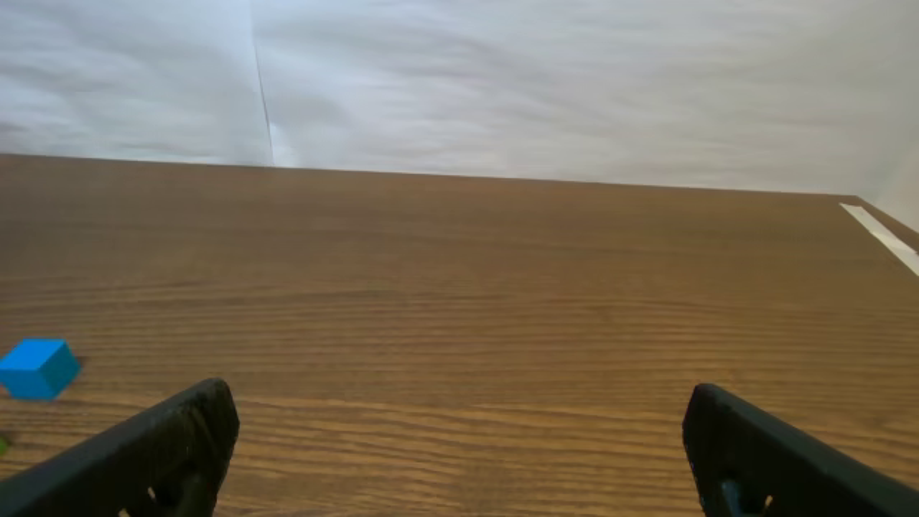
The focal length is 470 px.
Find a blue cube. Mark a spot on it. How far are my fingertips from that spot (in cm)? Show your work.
Where the fingertips would meet: pixel (458, 408), depth ≈ 9.9 cm
Blue cube: pixel (35, 368), depth ≈ 28.8 cm
Ahead = object depth − fingertip depth = 28.8 − 9.9 = 18.9 cm
Right of the fingertips ≈ -26.1 cm
Down from the fingertips ≈ 3.4 cm
Straight-line distance = √(ahead² + right² + down²) = √(18.9² + (-26.1)² + 3.4²) = 32.4 cm
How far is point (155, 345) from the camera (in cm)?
34.6
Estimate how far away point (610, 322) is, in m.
0.397
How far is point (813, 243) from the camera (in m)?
0.540
